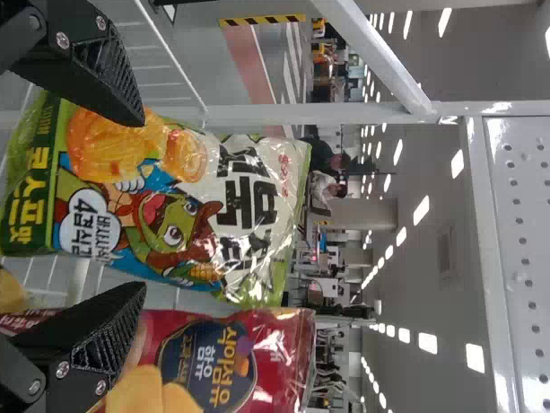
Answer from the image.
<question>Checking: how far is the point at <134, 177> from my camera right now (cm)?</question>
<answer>25.2 centimeters</answer>
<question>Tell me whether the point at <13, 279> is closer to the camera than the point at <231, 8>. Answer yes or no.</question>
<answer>yes</answer>
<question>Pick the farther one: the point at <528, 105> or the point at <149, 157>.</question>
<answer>the point at <528, 105></answer>
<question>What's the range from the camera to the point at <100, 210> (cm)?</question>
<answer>24.2 centimeters</answer>
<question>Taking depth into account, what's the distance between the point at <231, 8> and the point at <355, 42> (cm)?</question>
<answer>315.9 centimeters</answer>
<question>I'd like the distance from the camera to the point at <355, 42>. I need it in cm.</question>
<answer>23.8 centimeters</answer>
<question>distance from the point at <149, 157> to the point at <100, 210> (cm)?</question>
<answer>5.0 centimeters</answer>
